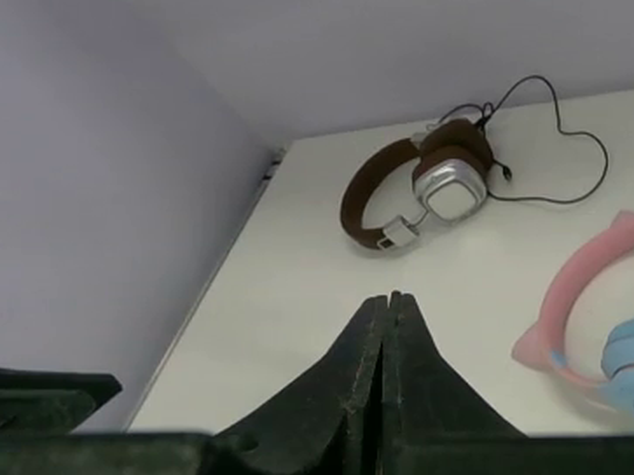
camera to the spot at pixel (311, 86) distance pls
[a] 435 millimetres [b] 946 millimetres
[b]
I'd like to know the distance between the spot at pixel (95, 95) and the spot at pixel (191, 268).
[a] 267 millimetres [b] 564 millimetres
[a]
Give me the range from the camera to the spot at pixel (95, 95).
[a] 934 millimetres [b] 7026 millimetres [c] 1830 millimetres [d] 3586 millimetres
[a]
how much behind the spot at pixel (542, 372) is the spot at pixel (261, 109)
[a] 903 millimetres [b] 265 millimetres [c] 143 millimetres [d] 489 millimetres
[d]
